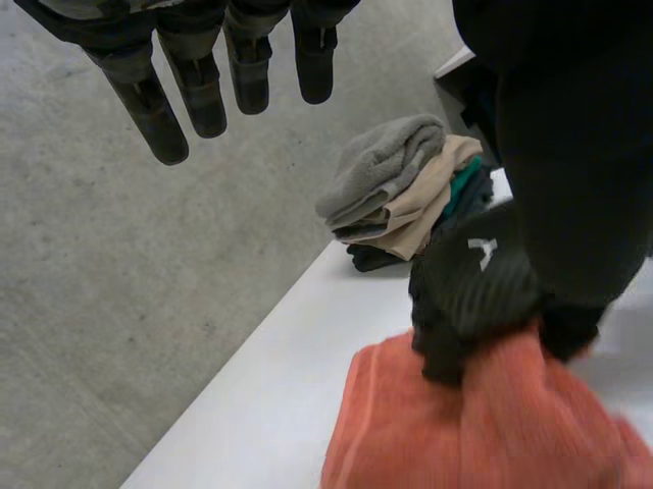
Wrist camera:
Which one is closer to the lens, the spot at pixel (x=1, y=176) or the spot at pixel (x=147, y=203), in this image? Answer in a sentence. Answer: The spot at pixel (x=1, y=176) is the nearer one.
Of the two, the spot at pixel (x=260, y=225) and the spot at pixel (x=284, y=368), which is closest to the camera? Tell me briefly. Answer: Should be the spot at pixel (x=284, y=368).
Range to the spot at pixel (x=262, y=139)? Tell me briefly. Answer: Looks like 0.941 m.
